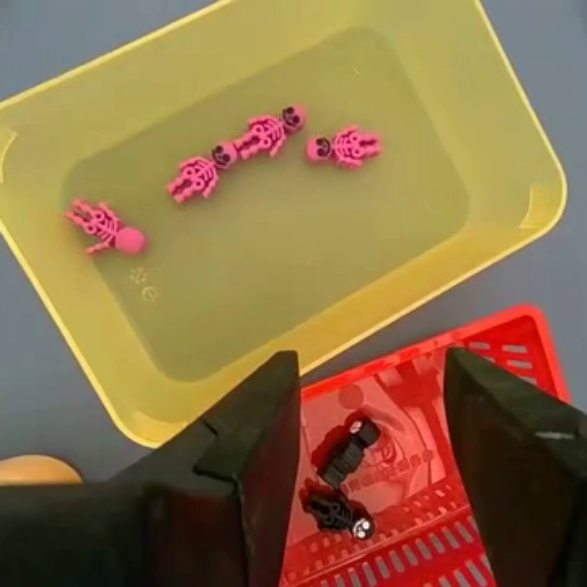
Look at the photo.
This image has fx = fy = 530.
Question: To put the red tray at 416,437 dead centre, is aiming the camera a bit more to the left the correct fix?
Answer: no

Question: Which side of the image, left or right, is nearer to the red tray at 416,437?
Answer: right

